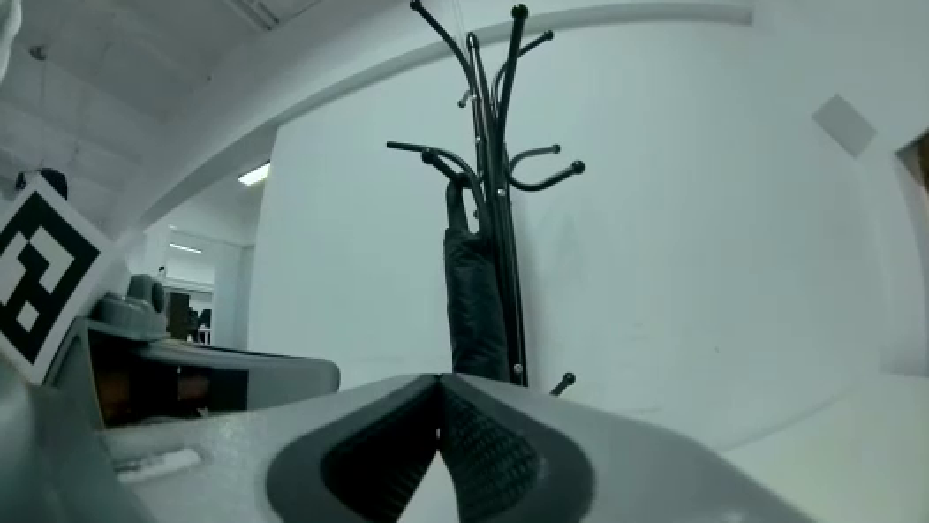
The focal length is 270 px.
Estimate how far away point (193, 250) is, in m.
3.365
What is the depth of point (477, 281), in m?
0.308
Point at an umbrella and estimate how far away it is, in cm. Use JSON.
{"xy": [474, 290], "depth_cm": 30.3}
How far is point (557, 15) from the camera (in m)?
0.847
